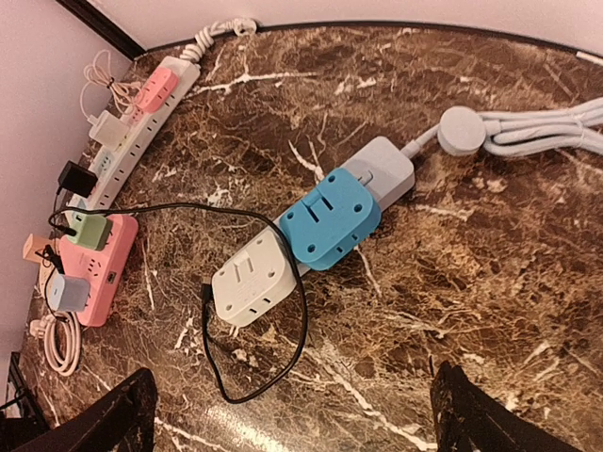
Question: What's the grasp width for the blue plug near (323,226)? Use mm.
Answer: Something like 63 mm.

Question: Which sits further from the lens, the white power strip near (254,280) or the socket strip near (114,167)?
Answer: The socket strip is the farther one.

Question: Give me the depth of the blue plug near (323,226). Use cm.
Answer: 21.3 cm or so.

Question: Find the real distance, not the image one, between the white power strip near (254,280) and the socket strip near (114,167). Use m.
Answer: Somewhere around 0.305 m.

